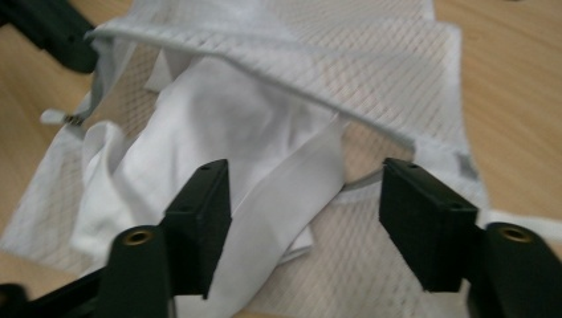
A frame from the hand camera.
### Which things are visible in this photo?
Mesh bag, cloth, gripper fingers, wooden surface.

### What's the z-distance of the point near column 225, row 139 from the camera in cm?
Looks like 16 cm.

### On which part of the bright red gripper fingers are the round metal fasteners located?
The gripper fingers are black rather than bright red, and the round fasteners are on the parts near the bottom of the photo.

### Which sits further from the lens, the surface at column 61, row 159 or the surface at column 267, row 174?
The surface at column 61, row 159, by depth.

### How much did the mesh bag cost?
The photo cannot show that.

### The surface at column 53, row 126 and the surface at column 155, row 149: which of them is farther from the lens?
The more distant is the surface at column 53, row 126.

### How far away from the viewer does the surface at column 316, row 117 sit in cm?
Looks like 17 cm.

